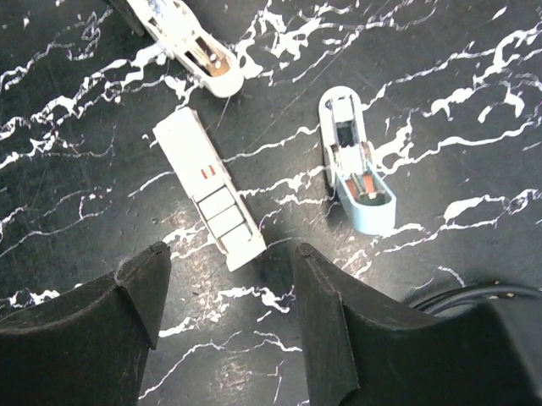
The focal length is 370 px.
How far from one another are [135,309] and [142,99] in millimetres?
200

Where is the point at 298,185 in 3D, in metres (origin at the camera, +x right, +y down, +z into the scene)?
(0.018, -0.012, 0.253)

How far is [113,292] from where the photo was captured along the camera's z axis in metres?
0.089

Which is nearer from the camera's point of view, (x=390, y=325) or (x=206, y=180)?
(x=390, y=325)

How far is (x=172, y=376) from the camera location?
0.249 metres

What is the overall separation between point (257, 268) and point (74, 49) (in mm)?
212

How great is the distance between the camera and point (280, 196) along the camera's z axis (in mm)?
254

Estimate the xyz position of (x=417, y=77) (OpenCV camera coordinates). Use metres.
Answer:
(0.099, -0.085, 0.254)

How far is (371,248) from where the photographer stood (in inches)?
9.81

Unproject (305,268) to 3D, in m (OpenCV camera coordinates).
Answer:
(0.011, 0.021, 0.118)

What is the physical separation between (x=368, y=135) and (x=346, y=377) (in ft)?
0.669

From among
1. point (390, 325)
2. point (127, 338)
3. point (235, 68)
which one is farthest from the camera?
point (235, 68)

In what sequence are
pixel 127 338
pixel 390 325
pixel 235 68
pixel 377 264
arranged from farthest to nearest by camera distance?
pixel 377 264
pixel 235 68
pixel 127 338
pixel 390 325

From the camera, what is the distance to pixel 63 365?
6.1cm

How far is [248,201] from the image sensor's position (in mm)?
254

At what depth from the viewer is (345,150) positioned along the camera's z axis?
0.235m

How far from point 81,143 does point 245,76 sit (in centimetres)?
12.9

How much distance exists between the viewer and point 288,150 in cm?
25.5

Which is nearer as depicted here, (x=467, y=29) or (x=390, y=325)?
(x=390, y=325)

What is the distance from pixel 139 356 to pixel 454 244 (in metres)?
0.214

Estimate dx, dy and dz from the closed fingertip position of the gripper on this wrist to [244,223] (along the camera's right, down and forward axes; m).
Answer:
(-0.001, -0.005, 0.096)

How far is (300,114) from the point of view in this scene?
0.841ft

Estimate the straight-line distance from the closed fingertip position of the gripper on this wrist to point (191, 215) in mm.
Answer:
114

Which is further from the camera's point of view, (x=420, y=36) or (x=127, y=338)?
(x=420, y=36)

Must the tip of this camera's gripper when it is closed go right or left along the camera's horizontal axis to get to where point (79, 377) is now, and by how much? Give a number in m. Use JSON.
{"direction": "left", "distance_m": 0.019}

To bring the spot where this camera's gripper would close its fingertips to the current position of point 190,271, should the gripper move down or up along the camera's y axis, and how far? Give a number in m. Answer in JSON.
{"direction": "down", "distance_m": 0.029}

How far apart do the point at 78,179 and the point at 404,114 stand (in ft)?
0.770
